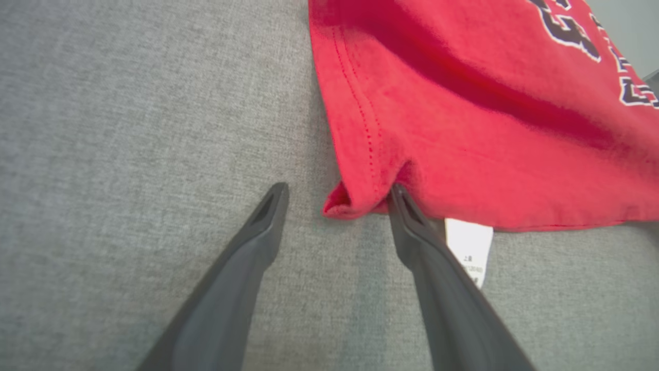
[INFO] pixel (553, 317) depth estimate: 118 millimeters
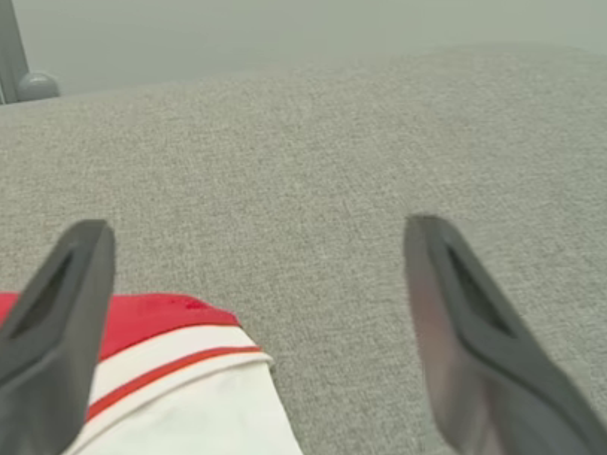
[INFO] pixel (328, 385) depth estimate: 235 millimeters
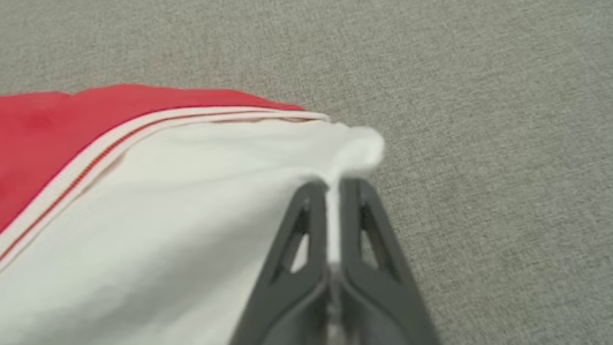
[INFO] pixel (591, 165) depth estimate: 197 millimeters
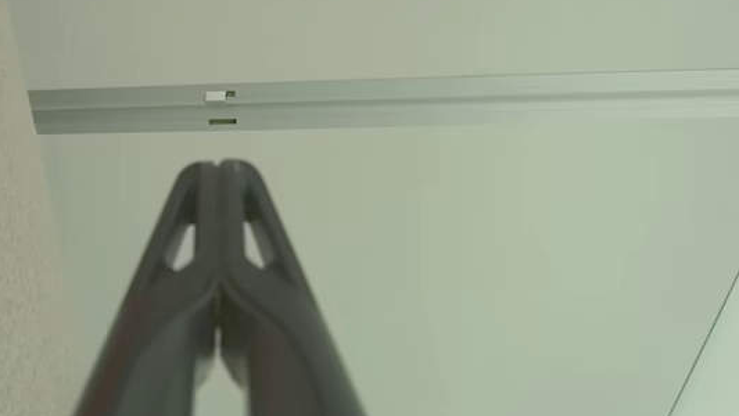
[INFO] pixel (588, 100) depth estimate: 793 millimeters
